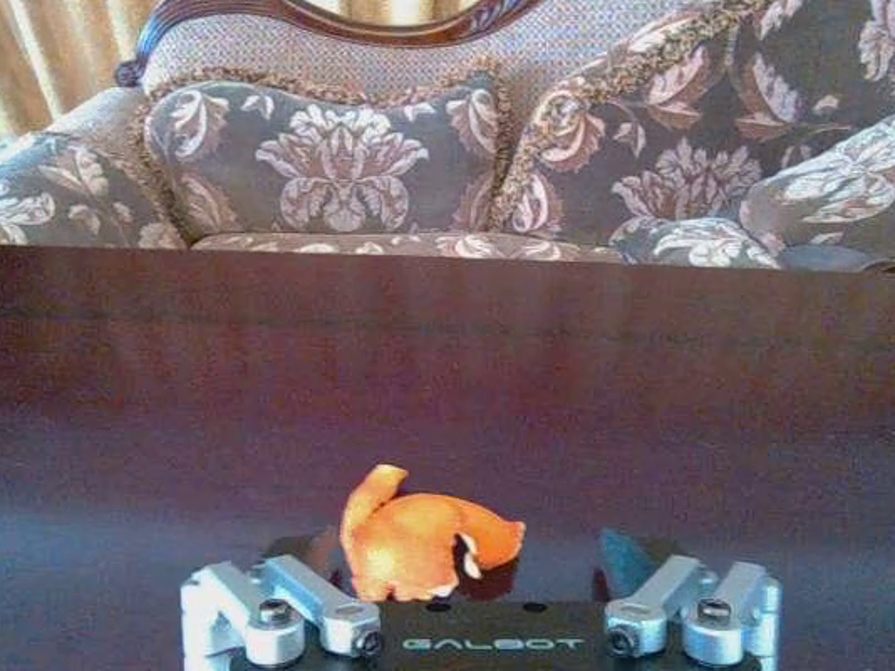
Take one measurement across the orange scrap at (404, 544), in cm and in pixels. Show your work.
True size ≈ 5.2 cm
Endpoints: (341, 516), (479, 578)
Apparent size = sqrt((479 - 341)^2 + (578 - 516)^2) = 151 px
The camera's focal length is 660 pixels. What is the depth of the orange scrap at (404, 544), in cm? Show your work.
Distance from the camera = focal length * true size / apparent size = 660 * 5.2 / 151 = 22.7 cm
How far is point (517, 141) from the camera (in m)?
1.29
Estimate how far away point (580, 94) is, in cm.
115.7
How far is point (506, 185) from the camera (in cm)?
126.4
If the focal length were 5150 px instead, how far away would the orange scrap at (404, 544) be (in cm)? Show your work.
Distance from the camera = focal length * true size / apparent size = 5150 * 5.2 / 151 = 177.4 cm
